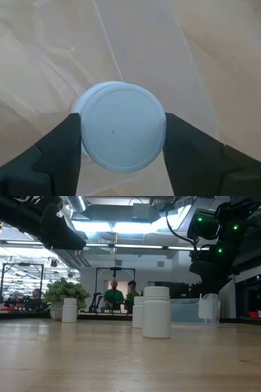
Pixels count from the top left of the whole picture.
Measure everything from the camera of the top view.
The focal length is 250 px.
Input: Do you think the white pill bottle at 123,135 or the spot at pixel 203,183 is closer to the camera?
Output: the spot at pixel 203,183
Input: Verify: the spot at pixel 212,27 has smaller depth from the camera than the spot at pixel 89,68.
Output: no
Input: what is distance between the white pill bottle at 123,135 and the spot at pixel 221,186
Output: 4.2 centimetres
Input: depth from camera for the spot at pixel 98,54
Output: 19.0 centimetres
Input: What is the distance between the camera and the spot at pixel 69,61?
Output: 18.3 centimetres
Input: Estimate the distance from the camera to the spot at pixel 221,186.
Output: 6.4 centimetres
